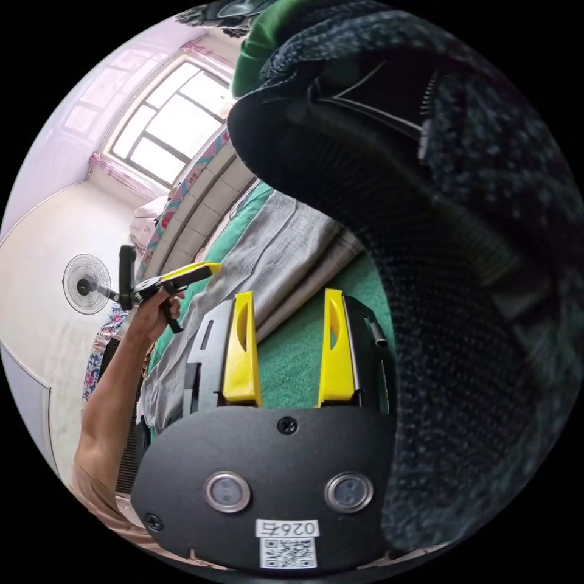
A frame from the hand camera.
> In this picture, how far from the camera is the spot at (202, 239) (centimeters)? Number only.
142.4
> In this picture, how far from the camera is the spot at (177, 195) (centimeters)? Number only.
107.7
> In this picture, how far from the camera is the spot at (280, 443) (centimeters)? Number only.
4.0
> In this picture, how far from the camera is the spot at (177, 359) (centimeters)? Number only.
41.4
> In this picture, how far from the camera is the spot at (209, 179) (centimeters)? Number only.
109.3
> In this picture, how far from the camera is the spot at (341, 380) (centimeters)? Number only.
6.5
